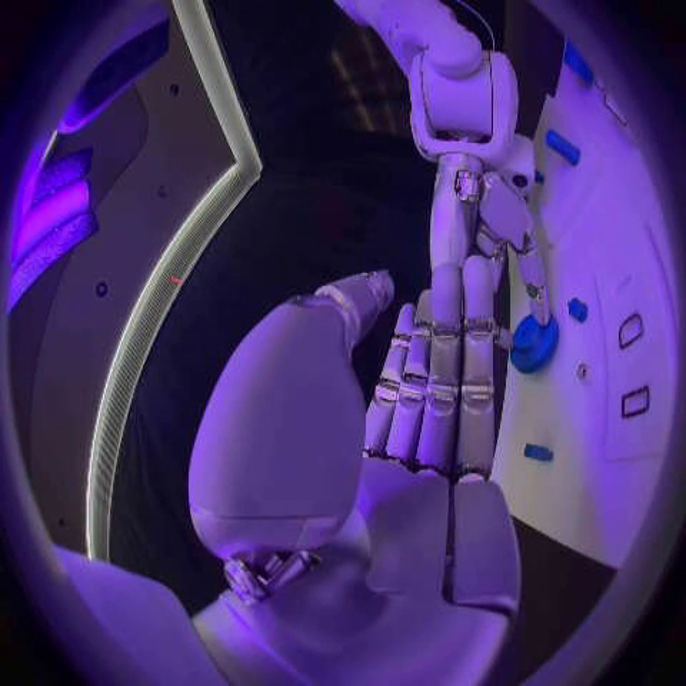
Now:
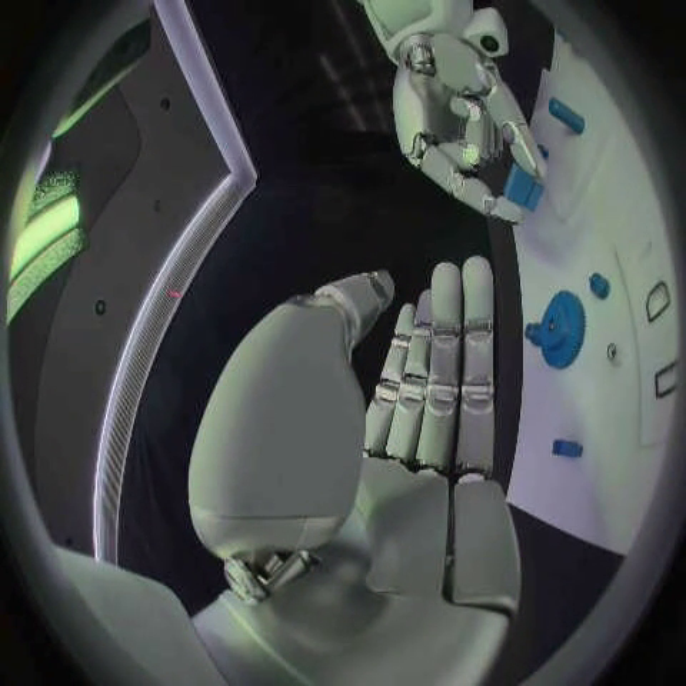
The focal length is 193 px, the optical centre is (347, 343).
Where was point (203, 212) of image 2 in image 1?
[207, 200]
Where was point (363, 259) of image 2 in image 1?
[363, 258]
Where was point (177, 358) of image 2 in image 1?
[177, 343]
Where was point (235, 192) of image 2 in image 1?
[239, 181]
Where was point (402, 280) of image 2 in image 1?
[401, 281]
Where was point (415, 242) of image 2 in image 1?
[415, 245]
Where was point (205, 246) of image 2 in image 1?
[207, 234]
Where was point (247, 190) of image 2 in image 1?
[252, 181]
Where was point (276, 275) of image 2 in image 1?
[277, 267]
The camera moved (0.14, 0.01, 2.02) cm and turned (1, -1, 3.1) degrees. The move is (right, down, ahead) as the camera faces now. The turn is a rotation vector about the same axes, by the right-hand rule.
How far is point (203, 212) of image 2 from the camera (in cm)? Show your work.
In image 1: (207, 200)
Lens distortion: too large to triangulate
Depth by eye ≈ 87.4 cm
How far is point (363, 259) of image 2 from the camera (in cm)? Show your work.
In image 1: (363, 258)
Lens distortion: too large to triangulate
Depth by eye ≈ 77.6 cm
